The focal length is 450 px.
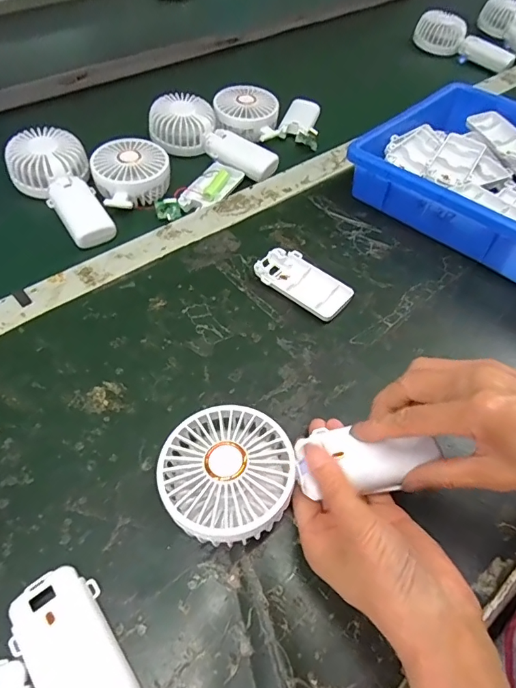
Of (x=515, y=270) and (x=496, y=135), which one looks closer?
(x=515, y=270)

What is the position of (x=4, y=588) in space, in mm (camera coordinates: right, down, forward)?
(-158, 152, 278)

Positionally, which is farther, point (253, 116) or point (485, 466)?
point (253, 116)

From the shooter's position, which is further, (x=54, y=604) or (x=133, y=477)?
(x=133, y=477)

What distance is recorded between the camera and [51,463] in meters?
0.327

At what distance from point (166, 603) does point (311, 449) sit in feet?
0.433

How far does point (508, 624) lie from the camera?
1.101 feet

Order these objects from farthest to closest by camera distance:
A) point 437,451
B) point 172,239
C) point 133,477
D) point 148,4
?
1. point 148,4
2. point 172,239
3. point 133,477
4. point 437,451

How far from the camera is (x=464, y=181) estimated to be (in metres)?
0.496

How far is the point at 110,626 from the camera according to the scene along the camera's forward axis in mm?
267

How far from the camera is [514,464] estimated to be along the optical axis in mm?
240

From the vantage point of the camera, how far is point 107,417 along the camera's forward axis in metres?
0.351

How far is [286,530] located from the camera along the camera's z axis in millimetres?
304

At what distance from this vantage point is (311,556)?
0.268 meters

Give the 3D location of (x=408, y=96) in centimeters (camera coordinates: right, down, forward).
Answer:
(33.2, -54.5, 98.4)

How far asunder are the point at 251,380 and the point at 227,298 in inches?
3.82

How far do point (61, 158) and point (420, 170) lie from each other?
16.51 inches

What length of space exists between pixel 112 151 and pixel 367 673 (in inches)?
21.58

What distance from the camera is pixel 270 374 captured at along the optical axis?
380mm

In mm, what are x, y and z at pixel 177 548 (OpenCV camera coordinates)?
(-53, 135, 294)

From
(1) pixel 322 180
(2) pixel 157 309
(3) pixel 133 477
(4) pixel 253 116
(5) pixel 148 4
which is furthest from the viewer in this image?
(5) pixel 148 4

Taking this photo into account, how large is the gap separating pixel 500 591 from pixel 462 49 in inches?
36.77

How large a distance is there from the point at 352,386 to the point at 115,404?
0.194m
